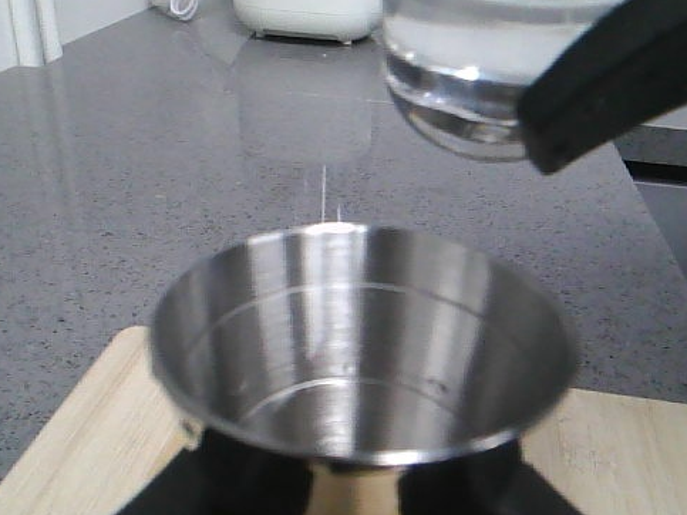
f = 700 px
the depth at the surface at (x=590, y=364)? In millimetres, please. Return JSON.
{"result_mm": 356}
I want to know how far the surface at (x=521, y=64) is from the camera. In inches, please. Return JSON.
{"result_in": 3.7}
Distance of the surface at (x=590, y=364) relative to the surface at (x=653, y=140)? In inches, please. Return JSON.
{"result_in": 17.9}
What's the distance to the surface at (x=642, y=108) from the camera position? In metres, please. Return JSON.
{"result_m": 0.097}
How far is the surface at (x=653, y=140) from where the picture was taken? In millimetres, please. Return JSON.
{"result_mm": 726}
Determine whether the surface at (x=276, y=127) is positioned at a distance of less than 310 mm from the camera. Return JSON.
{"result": false}
